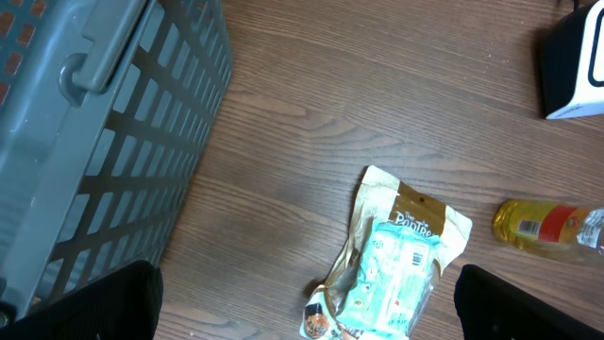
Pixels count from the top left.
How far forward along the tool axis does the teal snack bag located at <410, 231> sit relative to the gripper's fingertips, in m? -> 0.213 metres
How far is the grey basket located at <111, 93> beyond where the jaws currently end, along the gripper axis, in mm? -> 71 millimetres
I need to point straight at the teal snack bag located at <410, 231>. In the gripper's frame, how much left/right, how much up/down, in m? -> Right: 0.122 metres and down: 0.144 metres
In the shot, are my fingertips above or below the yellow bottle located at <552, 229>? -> Below
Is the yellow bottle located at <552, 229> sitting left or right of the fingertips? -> Right
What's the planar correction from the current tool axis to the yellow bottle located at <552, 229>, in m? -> Right: 0.256 metres and down: 0.119 metres
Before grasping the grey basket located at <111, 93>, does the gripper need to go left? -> Yes
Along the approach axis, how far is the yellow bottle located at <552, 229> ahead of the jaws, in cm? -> 18.3 centimetres
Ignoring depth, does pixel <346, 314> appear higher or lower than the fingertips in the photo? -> Lower
